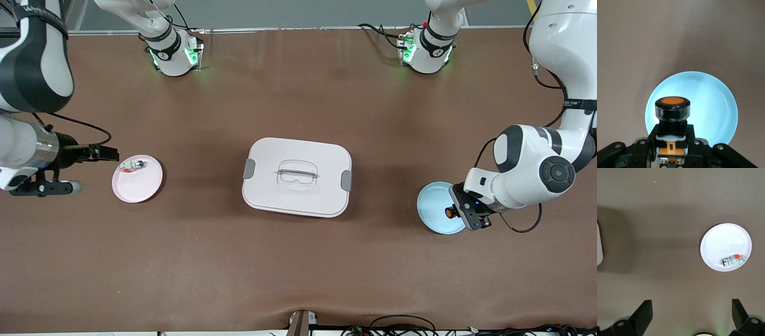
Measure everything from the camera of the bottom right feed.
I need to point straight at the pink plate at (723, 241). How much left/right, how much up/down? (in meters) -> 0.095 right, 0.060 up
What is the remaining forward travel for the fingers to reach the pink plate at (723, 241)? (in meters) Just the number. -> 0.340
